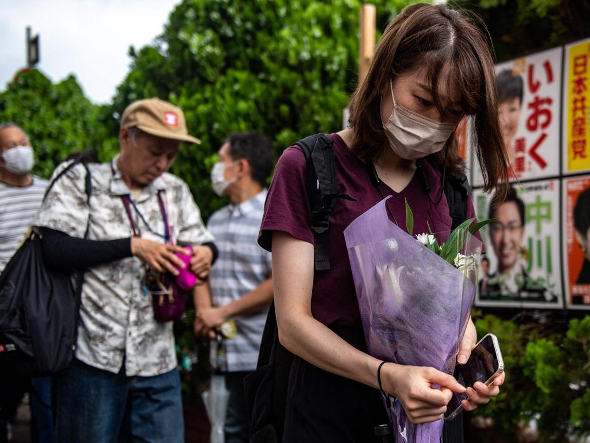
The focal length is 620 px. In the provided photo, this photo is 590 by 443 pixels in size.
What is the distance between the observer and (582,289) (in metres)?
3.04

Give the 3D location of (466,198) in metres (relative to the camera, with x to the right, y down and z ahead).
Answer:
(0.57, -0.08, 2.06)

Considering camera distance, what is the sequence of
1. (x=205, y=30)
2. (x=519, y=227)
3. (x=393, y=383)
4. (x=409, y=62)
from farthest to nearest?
(x=205, y=30)
(x=519, y=227)
(x=409, y=62)
(x=393, y=383)

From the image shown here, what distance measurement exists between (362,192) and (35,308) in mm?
1727

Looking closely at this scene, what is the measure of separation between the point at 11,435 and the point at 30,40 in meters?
6.58

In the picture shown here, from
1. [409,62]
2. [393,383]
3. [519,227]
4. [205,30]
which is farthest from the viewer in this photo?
[205,30]

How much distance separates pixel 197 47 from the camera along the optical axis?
5.49 meters

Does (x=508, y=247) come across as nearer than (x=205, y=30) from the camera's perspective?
Yes

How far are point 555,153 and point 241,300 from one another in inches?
75.9

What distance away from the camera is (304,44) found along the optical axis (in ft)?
16.5

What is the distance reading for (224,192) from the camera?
4195mm

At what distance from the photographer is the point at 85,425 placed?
112 inches

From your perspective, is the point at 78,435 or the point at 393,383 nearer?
the point at 393,383

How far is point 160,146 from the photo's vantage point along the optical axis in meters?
3.18

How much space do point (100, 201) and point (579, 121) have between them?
2406 mm

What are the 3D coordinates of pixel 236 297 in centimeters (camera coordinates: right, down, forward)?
(-36, 47, 386)

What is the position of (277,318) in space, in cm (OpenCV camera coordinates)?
(-5, 27, 176)

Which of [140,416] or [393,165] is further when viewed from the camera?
[140,416]

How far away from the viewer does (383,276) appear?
155 centimetres

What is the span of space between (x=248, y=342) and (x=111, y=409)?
3.50 ft

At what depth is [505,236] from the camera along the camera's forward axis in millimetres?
3453

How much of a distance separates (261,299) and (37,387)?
76.4 inches

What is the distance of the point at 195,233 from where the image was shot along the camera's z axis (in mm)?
3381
